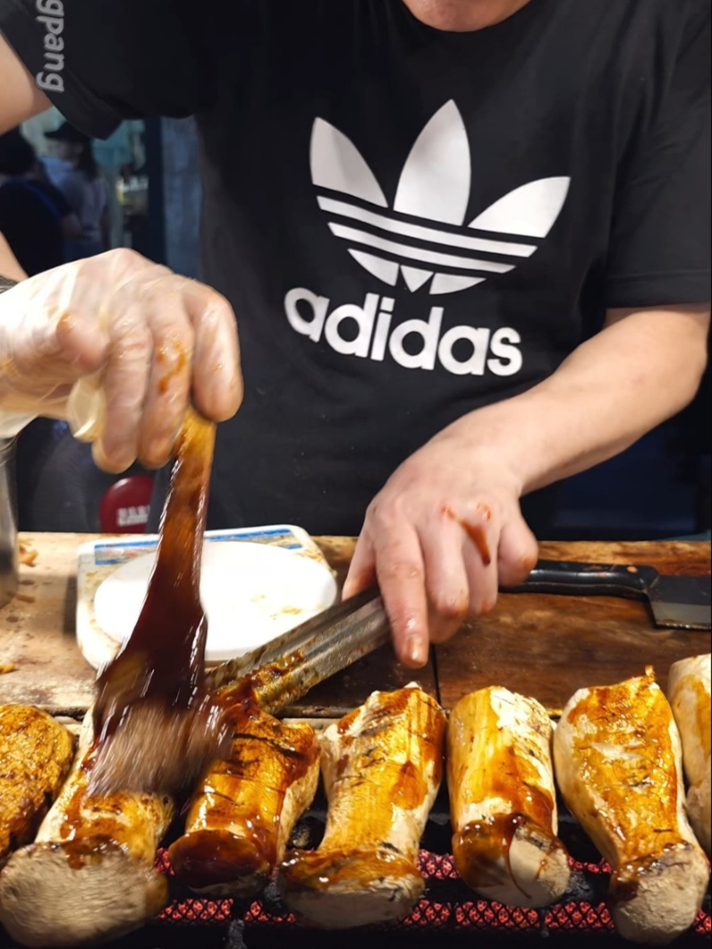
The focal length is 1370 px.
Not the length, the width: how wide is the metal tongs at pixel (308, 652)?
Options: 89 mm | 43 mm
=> 43 mm
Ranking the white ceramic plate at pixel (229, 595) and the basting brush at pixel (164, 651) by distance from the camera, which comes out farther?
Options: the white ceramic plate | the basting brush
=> the white ceramic plate
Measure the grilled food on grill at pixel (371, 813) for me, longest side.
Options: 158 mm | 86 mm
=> 158 mm
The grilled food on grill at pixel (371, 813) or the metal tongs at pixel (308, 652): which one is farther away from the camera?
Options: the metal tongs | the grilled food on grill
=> the metal tongs
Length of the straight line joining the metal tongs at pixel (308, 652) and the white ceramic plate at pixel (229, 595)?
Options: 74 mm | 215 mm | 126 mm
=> 126 mm
